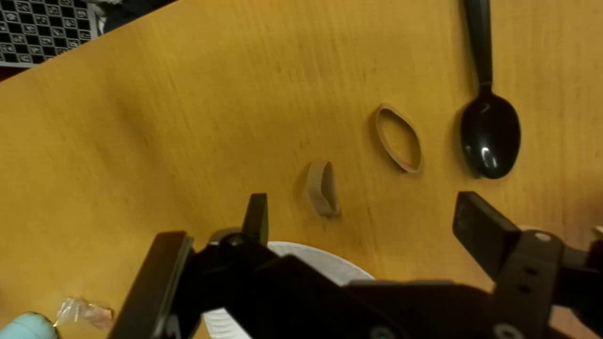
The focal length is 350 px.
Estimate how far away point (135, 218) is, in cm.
38.1
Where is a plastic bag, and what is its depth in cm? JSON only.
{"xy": [78, 310], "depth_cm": 47.2}
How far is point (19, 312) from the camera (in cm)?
52.9
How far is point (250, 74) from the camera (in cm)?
28.0
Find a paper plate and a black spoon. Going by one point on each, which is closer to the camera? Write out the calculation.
Paper plate: at (342, 272), depth ≈ 31.0 cm
Black spoon: at (491, 132), depth ≈ 23.0 cm
Depths: 23.0 < 31.0
Closer to the camera: black spoon
